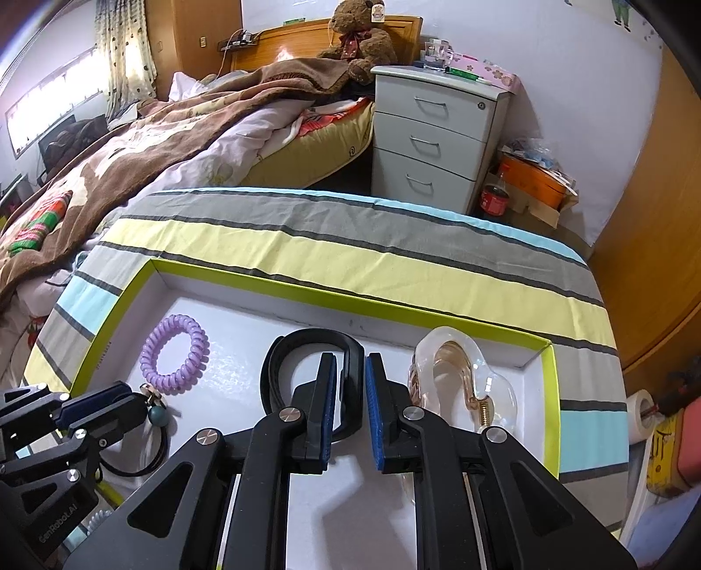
Depth to the teal bead at 156,416, please.
Answer: about 0.114 m
Camera distance of the surface at 535,360?
Answer: about 0.133 m
What's the distance from my viewpoint to the surface at 274,130?
Answer: about 0.630 m
In this picture, how far from the camera is the surface at 548,348?
Answer: about 0.122 m
Would you say the surface at 432,347 or the surface at 283,432 is farther from the camera?
Answer: the surface at 432,347
The surface at 292,273 to the teal bead at 156,416, how far?
Answer: about 0.137 m
